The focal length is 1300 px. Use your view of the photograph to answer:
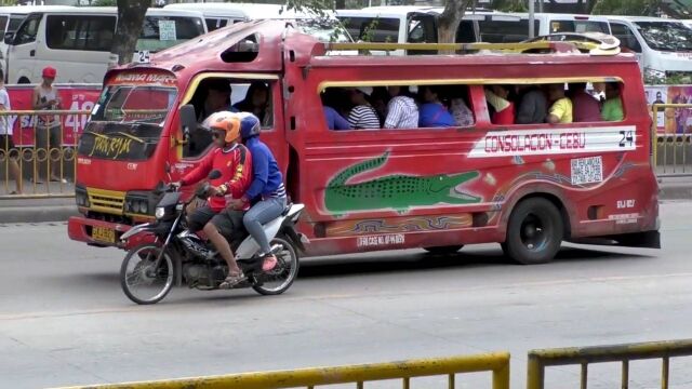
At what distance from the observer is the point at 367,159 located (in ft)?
40.1

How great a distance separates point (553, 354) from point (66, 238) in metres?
11.4

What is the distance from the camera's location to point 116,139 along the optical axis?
468 inches

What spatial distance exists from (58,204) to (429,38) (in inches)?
543

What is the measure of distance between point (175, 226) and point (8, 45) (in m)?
19.5

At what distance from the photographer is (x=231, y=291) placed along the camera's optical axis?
1159 cm

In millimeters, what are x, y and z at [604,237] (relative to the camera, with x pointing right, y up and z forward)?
(2818, -465, 14102)

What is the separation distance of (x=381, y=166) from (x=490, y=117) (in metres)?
1.40

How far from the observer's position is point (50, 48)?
28219 mm

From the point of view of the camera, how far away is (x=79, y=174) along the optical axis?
12352mm

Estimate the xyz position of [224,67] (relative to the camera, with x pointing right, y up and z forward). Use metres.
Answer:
(-1.10, 1.15, 11.75)

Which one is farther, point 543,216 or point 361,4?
point 361,4

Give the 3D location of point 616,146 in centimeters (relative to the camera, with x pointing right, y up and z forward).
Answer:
(285, 51, 1363)

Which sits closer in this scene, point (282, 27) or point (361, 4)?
point (282, 27)

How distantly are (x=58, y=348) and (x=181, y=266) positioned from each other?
79.3 inches

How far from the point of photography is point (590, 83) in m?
13.6

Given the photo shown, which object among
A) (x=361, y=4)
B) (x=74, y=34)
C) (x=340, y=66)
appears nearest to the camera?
(x=340, y=66)

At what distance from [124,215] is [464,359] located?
24.8ft

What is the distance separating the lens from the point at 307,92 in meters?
11.9

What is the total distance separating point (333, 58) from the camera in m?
12.0

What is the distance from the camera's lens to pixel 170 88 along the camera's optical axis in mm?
11633

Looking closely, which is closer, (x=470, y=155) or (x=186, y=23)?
(x=470, y=155)

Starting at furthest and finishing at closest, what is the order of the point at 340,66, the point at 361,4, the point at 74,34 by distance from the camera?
1. the point at 361,4
2. the point at 74,34
3. the point at 340,66
